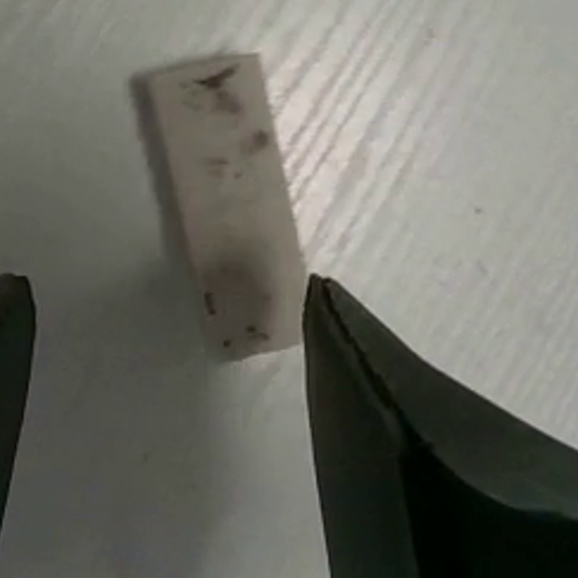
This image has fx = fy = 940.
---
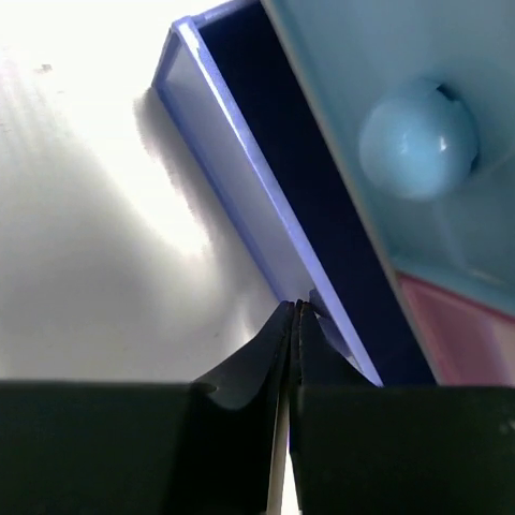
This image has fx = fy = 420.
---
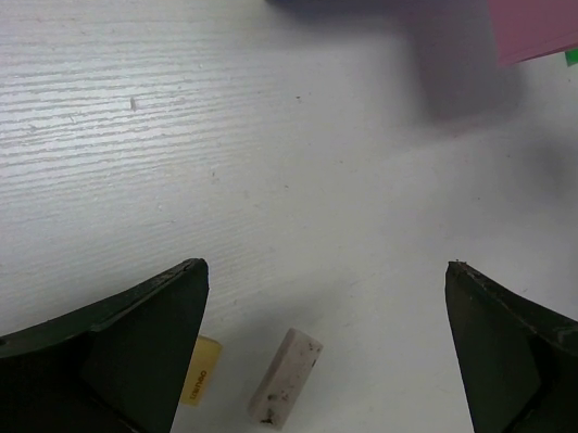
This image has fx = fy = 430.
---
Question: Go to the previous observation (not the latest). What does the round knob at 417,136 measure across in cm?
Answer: About 1.9cm, judging by the image.

